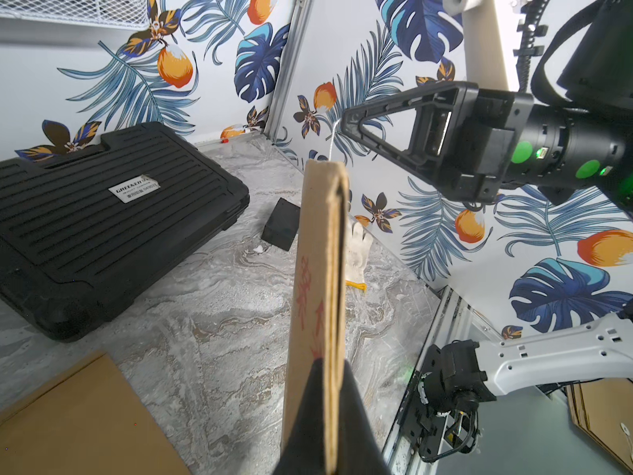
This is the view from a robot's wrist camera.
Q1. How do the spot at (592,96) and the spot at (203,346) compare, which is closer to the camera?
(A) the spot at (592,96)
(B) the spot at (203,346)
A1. (A) the spot at (592,96)

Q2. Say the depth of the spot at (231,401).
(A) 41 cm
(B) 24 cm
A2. (A) 41 cm

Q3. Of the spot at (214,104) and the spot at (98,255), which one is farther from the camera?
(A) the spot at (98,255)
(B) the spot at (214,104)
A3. (B) the spot at (214,104)

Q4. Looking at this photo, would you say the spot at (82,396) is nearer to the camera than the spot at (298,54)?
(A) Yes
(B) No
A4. (A) Yes

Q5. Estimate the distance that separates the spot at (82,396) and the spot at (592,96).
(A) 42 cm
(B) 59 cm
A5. (B) 59 cm

